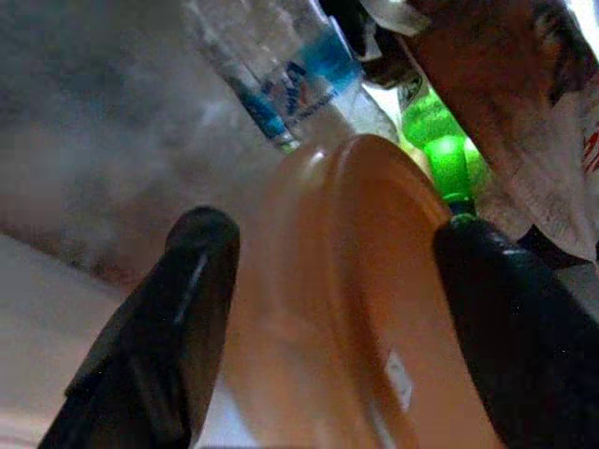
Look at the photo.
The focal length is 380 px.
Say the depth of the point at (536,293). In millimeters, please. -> about 64 millimeters
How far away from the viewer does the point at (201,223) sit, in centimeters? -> about 9 centimeters
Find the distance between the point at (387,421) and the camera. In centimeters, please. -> about 10 centimeters
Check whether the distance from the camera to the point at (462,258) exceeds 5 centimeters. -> yes
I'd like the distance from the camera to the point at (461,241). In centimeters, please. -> about 8 centimeters
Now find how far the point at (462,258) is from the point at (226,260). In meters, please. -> about 0.05 meters
